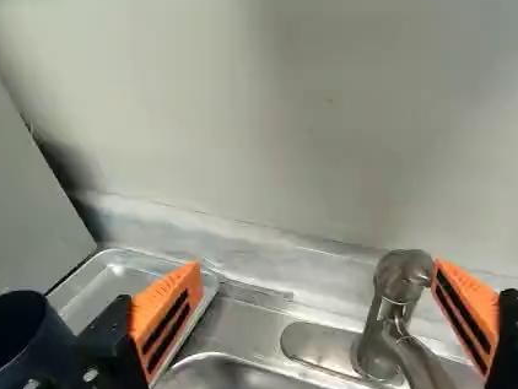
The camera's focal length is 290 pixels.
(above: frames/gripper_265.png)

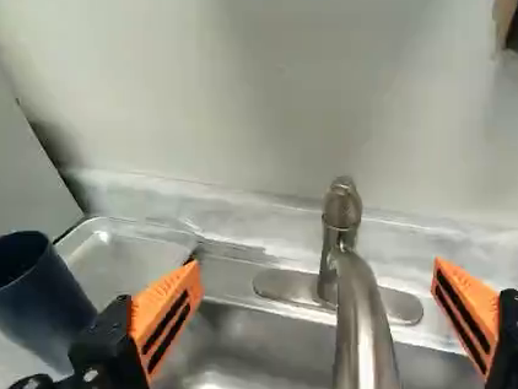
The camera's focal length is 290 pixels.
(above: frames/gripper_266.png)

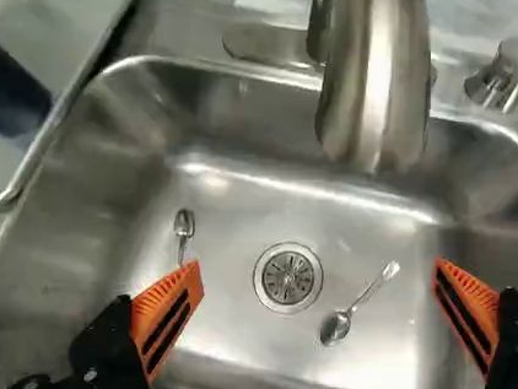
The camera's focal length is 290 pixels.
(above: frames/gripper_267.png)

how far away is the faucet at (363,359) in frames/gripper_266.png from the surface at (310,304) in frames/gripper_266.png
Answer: 0.255 m
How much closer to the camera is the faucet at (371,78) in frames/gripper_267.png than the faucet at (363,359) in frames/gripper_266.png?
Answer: 0.069 m
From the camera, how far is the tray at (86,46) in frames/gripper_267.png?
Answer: 0.402 m
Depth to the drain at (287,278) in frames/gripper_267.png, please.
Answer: 0.482 m
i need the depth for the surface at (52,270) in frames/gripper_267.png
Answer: 0.394 m
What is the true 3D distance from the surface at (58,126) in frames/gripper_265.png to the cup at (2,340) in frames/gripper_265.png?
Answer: 0.320 m
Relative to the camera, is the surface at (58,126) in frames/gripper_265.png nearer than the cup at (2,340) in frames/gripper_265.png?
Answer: no
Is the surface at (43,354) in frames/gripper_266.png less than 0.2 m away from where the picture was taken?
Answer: no
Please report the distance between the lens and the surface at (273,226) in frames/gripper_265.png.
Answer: 0.450 m
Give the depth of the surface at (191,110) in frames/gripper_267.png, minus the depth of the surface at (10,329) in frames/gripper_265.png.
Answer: 0.131 m
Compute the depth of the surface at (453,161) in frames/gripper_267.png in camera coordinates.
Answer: 0.360 m
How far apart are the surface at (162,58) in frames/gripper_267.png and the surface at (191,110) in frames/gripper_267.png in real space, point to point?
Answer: 0.082 m
